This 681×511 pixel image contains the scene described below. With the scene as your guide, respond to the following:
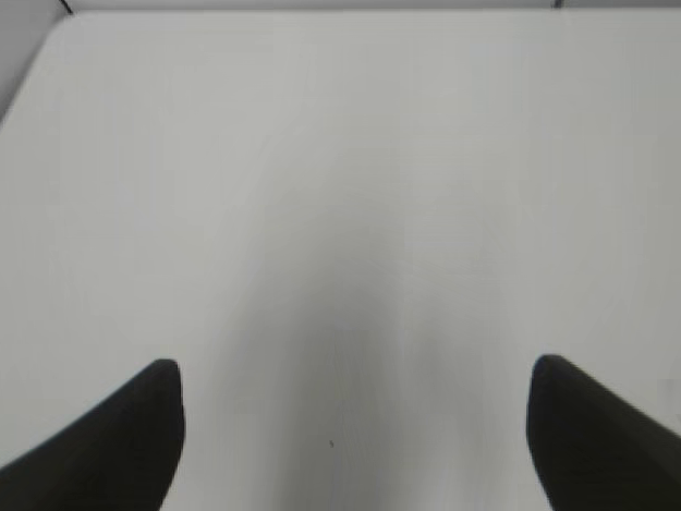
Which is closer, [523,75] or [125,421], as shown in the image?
[125,421]

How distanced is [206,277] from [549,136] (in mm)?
228

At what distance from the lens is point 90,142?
386 millimetres

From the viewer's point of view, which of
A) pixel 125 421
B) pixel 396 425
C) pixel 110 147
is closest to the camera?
pixel 125 421

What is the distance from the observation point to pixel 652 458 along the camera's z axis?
0.075m

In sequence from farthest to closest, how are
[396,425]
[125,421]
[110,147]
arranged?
[110,147] > [396,425] > [125,421]

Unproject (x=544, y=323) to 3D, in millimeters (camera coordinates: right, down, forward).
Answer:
(106, 35, 281)

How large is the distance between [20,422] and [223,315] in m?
0.122

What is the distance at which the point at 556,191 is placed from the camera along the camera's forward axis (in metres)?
0.315

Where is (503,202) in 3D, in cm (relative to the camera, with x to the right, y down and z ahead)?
(9.7, -3.2, 31.6)

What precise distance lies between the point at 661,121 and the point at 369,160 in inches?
7.03

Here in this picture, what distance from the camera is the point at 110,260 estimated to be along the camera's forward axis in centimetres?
33.7

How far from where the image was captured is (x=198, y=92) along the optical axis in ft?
1.295

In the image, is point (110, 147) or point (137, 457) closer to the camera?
point (137, 457)

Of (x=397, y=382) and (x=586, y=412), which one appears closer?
(x=586, y=412)

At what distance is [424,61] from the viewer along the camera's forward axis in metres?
0.377

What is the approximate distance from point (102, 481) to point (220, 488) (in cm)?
20.7

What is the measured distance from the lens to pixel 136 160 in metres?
0.372

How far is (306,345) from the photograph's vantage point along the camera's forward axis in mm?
294

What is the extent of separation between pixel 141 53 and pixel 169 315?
0.230 m

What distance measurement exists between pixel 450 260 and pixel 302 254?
8.7 centimetres

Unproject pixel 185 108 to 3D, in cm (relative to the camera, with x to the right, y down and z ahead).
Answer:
(-11.2, -10.7, 38.8)

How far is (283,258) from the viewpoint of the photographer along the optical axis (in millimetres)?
320
